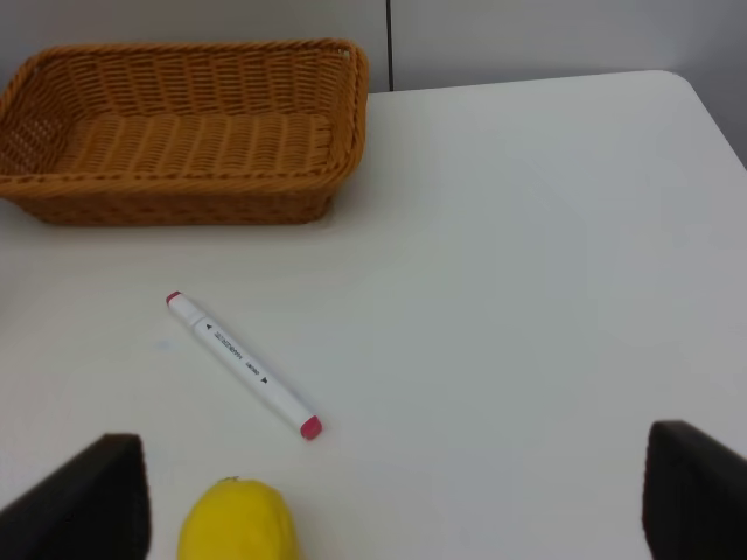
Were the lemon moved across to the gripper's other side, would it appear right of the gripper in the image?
yes
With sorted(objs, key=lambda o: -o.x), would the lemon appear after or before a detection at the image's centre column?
after
